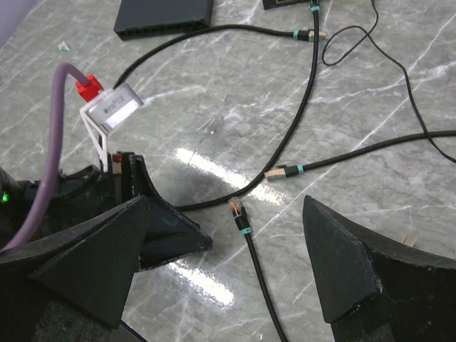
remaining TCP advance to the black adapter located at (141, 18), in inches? 15.2
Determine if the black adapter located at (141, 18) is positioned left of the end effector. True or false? true
